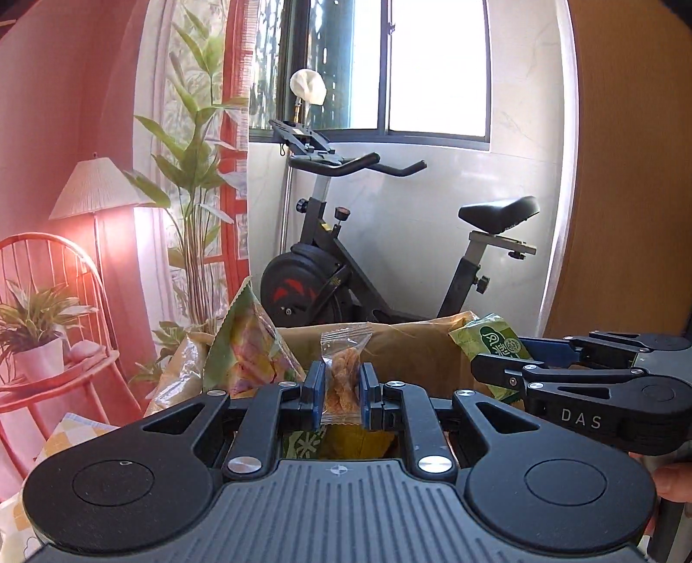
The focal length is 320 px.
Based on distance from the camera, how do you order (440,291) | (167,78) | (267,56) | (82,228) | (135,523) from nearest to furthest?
(135,523), (82,228), (167,78), (440,291), (267,56)

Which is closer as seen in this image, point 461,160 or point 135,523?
point 135,523

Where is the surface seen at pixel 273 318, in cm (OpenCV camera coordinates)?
(-28.9, 11.0, 140.1)

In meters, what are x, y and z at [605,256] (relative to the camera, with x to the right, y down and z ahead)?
(0.457, -0.062, 0.416)

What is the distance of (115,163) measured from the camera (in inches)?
22.21

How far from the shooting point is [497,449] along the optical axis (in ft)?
0.199

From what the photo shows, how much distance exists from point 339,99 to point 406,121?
389 mm

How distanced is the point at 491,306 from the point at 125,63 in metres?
1.376

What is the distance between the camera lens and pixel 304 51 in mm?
1383

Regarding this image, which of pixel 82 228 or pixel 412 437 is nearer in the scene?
pixel 412 437

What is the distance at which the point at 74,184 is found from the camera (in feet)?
1.614

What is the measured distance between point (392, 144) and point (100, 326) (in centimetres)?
117.4

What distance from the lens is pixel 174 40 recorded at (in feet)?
1.828

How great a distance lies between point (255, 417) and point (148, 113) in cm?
81.9

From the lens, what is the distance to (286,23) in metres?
1.297

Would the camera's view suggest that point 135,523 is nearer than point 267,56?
Yes

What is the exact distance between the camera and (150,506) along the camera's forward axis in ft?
0.138

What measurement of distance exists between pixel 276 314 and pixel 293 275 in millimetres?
216

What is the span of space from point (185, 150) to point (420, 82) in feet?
3.369

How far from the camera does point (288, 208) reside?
1.521 meters

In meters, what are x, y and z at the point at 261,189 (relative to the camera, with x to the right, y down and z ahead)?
(-0.356, -0.467, 1.384)

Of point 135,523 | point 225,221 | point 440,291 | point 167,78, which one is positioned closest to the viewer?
point 135,523

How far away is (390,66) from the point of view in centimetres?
120.5
